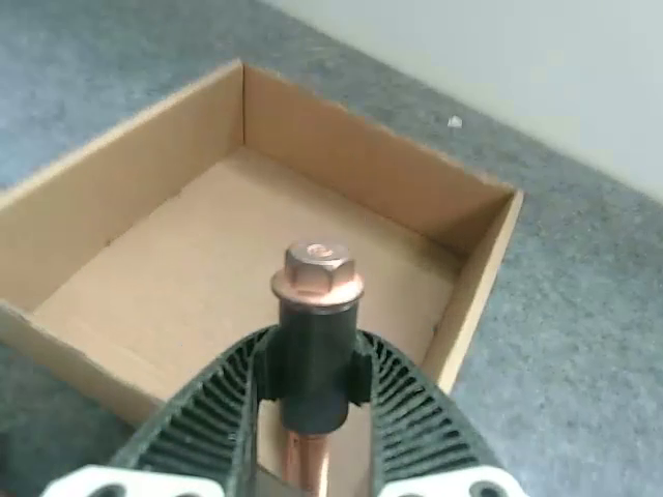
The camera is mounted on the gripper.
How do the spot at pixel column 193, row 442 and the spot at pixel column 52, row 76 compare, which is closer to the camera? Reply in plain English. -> Looks like the spot at pixel column 193, row 442.
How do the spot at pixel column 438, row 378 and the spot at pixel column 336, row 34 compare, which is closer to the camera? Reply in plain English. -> Looks like the spot at pixel column 438, row 378.
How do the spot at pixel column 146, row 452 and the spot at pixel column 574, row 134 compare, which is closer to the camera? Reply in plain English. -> Looks like the spot at pixel column 146, row 452.
